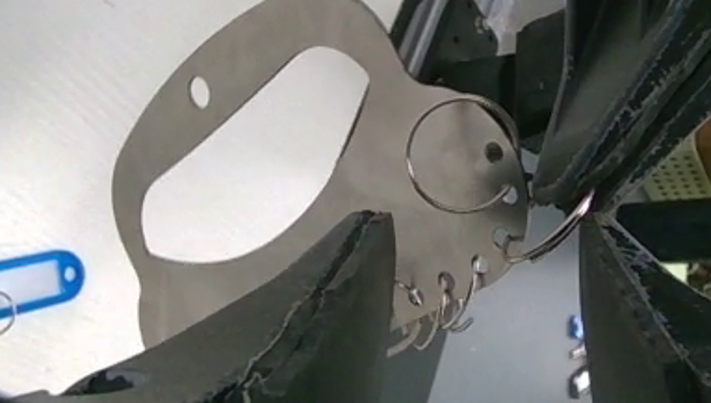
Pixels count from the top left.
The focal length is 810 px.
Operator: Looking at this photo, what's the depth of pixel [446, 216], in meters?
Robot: 0.173
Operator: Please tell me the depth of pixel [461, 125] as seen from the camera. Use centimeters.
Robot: 17.1
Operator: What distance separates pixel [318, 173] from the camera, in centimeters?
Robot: 50.0
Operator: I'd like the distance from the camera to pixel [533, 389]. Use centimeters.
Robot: 70.2
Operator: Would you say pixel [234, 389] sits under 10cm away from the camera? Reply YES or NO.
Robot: YES
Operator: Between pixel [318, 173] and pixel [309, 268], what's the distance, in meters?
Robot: 0.389
